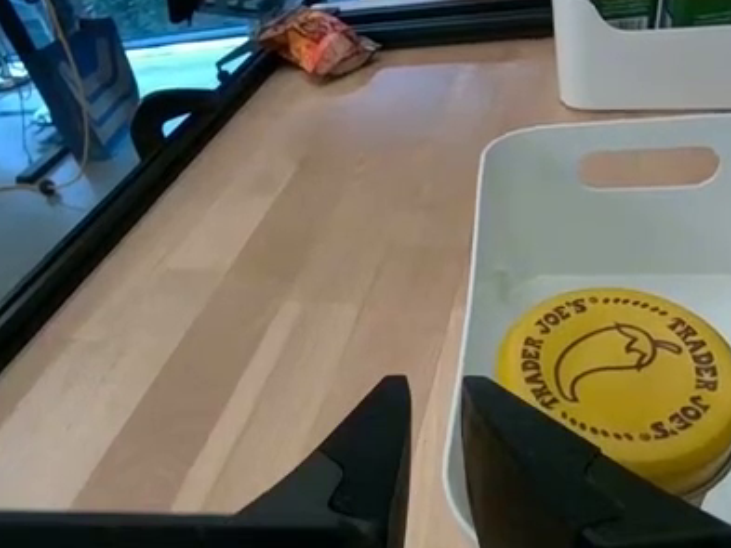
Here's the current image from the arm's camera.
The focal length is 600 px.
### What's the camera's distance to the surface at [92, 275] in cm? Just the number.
38.9

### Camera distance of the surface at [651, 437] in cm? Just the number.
11.1

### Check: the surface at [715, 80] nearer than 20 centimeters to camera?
No.

